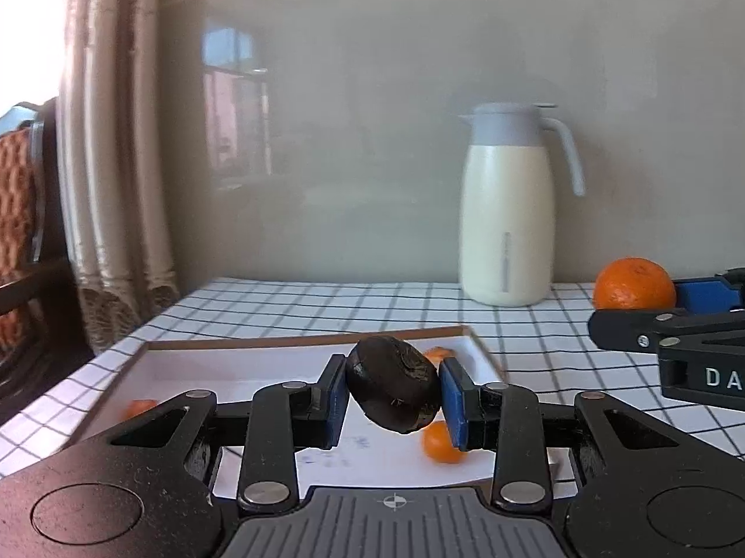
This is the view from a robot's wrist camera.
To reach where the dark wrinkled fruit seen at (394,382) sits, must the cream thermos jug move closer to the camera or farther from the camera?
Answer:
closer
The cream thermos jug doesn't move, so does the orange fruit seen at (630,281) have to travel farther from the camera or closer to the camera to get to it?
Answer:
farther
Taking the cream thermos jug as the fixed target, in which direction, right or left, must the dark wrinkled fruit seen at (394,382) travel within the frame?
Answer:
right
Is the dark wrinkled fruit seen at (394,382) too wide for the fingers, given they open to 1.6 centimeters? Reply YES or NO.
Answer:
YES
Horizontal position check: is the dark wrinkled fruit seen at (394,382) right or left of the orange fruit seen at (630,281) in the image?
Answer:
left
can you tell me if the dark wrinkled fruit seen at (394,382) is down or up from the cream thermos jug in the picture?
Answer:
down
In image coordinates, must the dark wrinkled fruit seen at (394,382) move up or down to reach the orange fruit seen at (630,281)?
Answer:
up
